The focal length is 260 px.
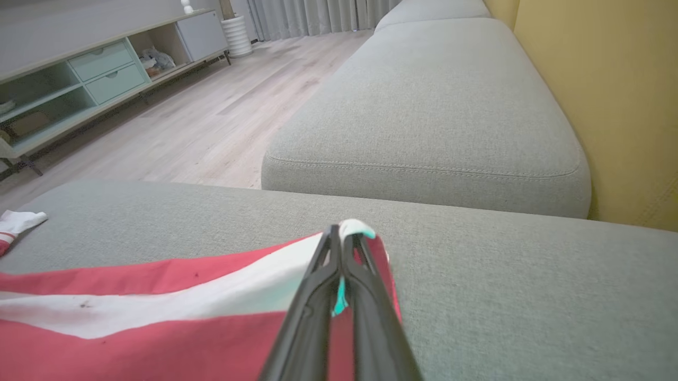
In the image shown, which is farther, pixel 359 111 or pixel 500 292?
pixel 359 111

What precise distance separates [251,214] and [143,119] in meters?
2.117

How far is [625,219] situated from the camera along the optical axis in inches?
13.10

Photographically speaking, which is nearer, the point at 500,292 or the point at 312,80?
the point at 500,292

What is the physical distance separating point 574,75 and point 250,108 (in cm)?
160.9

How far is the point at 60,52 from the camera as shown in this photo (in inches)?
65.47

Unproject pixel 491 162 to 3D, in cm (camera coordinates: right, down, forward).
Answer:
(22.2, -7.3, 37.9)

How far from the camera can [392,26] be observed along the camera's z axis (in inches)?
43.39

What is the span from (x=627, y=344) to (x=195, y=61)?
2927 millimetres

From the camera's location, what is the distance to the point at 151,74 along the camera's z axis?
81.61 inches

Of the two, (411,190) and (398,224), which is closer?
(398,224)

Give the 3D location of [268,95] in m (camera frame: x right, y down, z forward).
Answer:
(-0.486, -0.801, 1.785)

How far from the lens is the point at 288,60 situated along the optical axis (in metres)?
2.407

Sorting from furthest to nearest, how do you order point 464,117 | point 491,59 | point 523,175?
point 491,59, point 464,117, point 523,175

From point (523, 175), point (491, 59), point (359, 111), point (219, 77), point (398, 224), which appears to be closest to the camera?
point (398, 224)

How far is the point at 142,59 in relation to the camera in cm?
206.3

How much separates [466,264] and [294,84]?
196.4cm

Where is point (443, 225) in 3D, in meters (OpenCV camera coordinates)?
(0.103, 0.013, 0.260)

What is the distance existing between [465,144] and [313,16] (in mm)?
3489

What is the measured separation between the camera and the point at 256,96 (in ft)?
5.938

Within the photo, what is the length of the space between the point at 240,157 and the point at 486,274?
3.972 ft

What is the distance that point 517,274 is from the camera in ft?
0.677

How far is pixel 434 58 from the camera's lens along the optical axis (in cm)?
66.5
